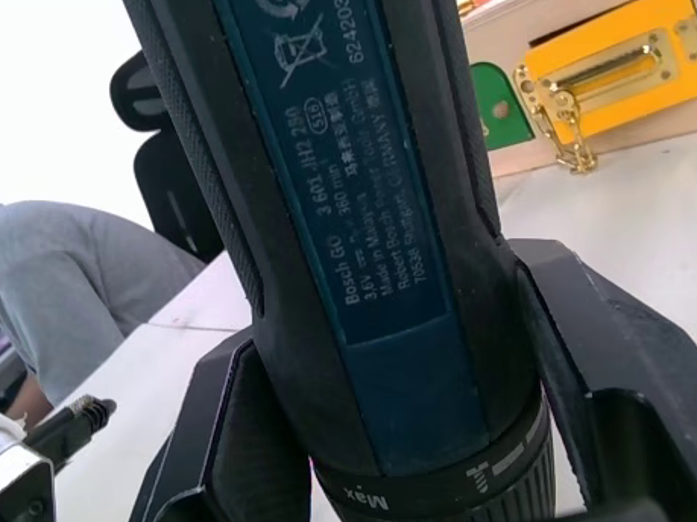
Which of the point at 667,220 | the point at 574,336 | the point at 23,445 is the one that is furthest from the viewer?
the point at 667,220

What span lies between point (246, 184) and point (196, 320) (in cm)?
54.7

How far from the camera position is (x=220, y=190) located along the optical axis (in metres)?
0.065

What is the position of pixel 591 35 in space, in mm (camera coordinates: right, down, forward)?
(148, -137, 359)

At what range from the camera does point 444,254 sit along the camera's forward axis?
0.066 m

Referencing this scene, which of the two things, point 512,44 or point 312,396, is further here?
point 512,44

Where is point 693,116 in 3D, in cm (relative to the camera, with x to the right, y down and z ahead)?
(21.5, -9.0, 36.4)

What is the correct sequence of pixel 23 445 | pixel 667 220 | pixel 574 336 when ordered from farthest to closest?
1. pixel 667 220
2. pixel 23 445
3. pixel 574 336

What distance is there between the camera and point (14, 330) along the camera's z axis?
0.888m

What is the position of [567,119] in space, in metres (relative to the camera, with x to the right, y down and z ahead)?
(0.144, -0.093, 0.388)

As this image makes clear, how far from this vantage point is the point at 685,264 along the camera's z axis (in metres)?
0.282

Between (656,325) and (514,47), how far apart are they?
370 millimetres

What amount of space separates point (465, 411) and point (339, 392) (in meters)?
0.016

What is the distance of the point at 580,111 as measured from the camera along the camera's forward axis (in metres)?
0.386

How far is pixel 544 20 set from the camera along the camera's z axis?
1.221 feet

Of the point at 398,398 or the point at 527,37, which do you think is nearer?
the point at 398,398

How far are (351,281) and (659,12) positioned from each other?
35.4 cm

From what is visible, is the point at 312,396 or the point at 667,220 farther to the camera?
the point at 667,220

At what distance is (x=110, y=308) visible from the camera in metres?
0.938

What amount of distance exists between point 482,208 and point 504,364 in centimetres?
2.0

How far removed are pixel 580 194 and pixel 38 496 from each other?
1.077ft

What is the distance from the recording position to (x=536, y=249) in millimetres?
80

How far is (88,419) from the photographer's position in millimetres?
183
